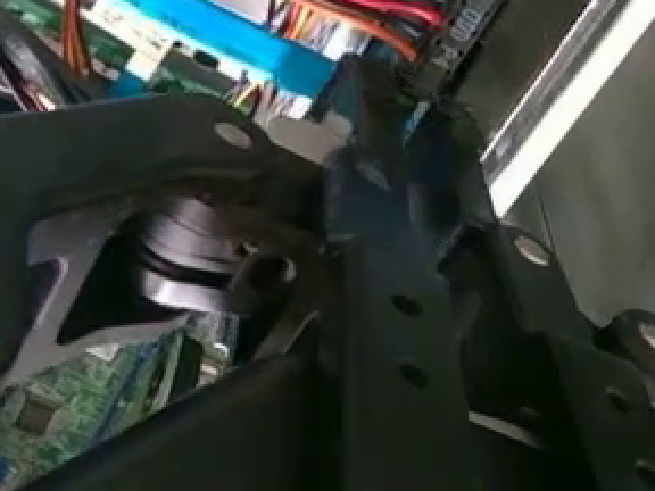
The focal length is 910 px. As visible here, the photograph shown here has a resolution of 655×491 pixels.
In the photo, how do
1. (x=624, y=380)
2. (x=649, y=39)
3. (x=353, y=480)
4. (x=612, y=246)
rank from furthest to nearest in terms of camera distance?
(x=649, y=39), (x=612, y=246), (x=624, y=380), (x=353, y=480)

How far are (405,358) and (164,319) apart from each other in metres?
0.04

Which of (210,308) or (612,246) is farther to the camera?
(612,246)

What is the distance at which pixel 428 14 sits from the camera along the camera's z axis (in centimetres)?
14.4

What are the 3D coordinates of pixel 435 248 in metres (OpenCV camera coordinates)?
(0.015, 0.000, 0.129)

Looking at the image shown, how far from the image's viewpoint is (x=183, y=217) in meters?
0.10

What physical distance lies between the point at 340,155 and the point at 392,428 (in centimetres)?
5.6

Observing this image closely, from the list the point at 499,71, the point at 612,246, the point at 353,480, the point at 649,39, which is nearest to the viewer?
the point at 353,480

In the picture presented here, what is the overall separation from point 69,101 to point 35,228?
0.576 ft

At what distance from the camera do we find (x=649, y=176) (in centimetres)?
24.2

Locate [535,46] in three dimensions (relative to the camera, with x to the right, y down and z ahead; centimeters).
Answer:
(3.6, -3.4, 15.2)

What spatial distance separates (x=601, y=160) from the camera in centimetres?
27.2

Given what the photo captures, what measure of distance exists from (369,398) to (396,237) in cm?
3.4

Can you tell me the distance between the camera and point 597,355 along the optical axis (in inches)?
3.91

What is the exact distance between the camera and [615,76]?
0.29 meters

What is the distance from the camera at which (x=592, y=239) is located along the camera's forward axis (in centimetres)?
25.9

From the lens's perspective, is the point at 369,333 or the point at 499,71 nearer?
the point at 369,333

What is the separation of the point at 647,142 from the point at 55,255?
20.0 centimetres

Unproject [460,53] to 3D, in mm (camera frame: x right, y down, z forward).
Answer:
(22, -31, 145)

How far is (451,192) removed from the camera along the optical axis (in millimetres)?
133

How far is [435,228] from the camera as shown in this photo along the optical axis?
13.0cm
